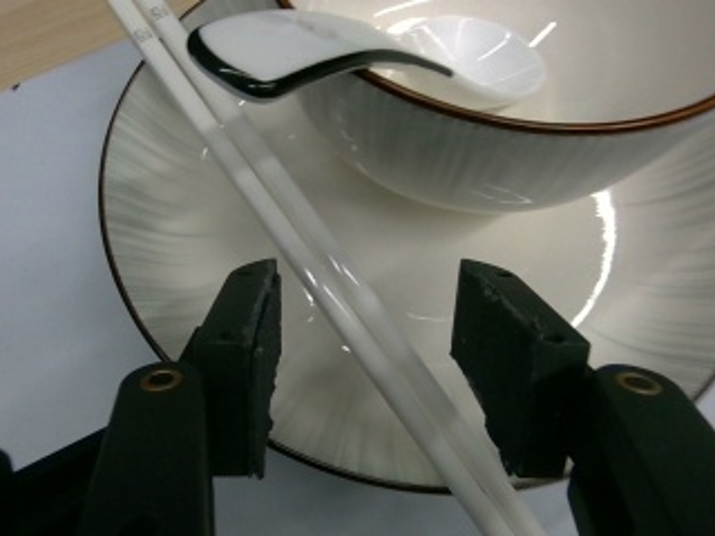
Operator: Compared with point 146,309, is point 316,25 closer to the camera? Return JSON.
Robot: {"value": true}
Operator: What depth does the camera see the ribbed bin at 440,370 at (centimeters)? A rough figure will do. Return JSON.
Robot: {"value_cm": null}
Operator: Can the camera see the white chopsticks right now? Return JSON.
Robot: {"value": true}
